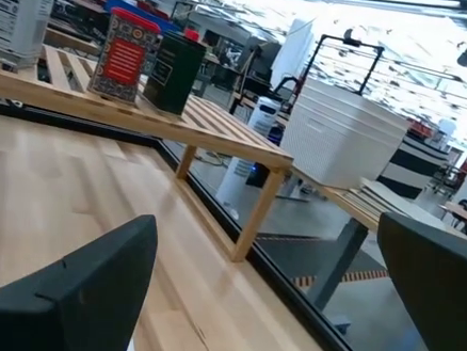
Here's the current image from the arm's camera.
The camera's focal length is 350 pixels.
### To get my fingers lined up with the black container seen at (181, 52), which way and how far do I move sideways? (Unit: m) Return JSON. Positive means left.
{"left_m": 0.066}

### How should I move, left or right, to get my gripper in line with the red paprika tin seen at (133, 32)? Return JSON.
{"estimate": "left"}

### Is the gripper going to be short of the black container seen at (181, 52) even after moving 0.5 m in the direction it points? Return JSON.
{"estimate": false}

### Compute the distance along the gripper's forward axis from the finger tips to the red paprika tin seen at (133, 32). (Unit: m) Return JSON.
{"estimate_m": 0.255}

